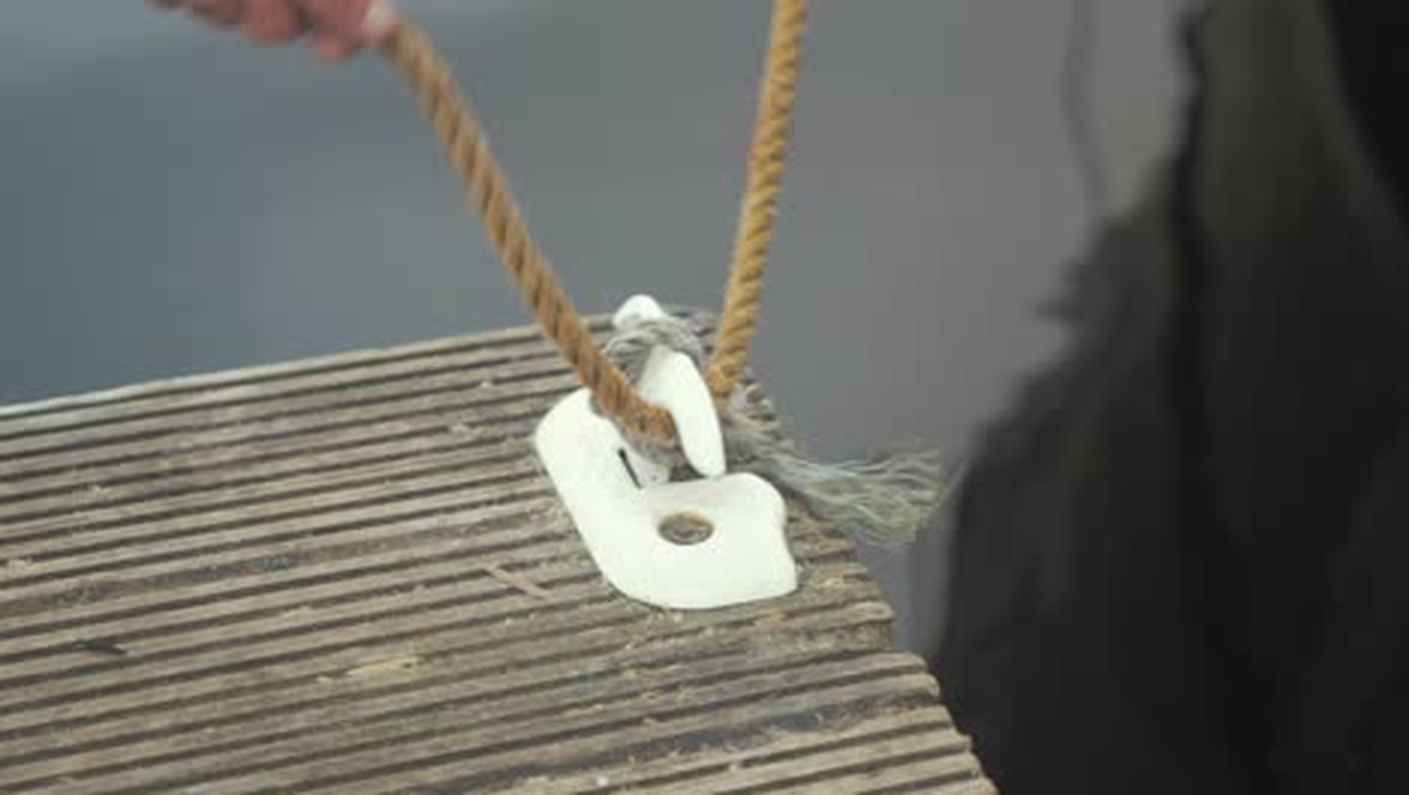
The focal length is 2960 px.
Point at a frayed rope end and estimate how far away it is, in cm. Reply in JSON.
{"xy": [796, 474], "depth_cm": 156.2}
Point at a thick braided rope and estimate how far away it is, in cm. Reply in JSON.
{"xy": [516, 233], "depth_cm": 143.7}
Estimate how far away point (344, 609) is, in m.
1.49
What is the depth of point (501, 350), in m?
1.68
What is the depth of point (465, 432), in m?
1.62
